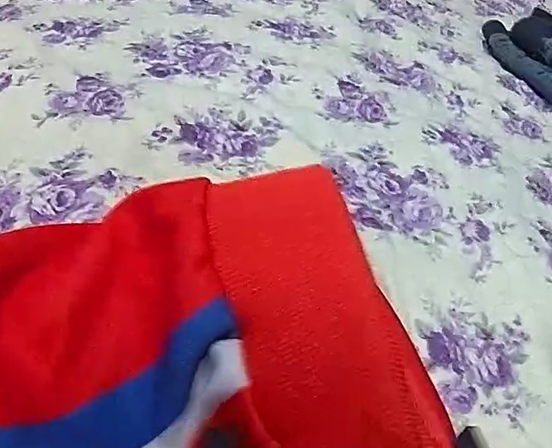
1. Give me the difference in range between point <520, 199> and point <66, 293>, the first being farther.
Point <520, 199> sits deeper in the scene than point <66, 293>, by 6.2 inches.
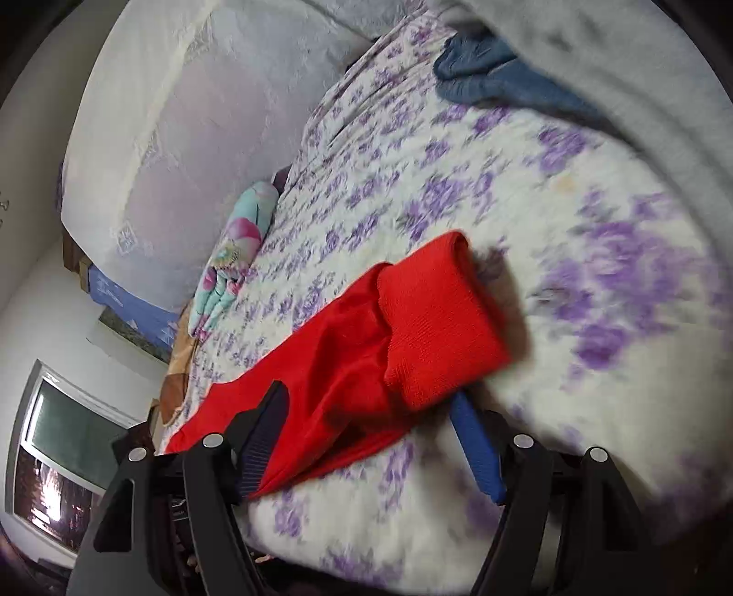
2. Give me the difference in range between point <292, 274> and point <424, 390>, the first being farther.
Point <292, 274> sits deeper in the scene than point <424, 390>, by 11.7 inches.
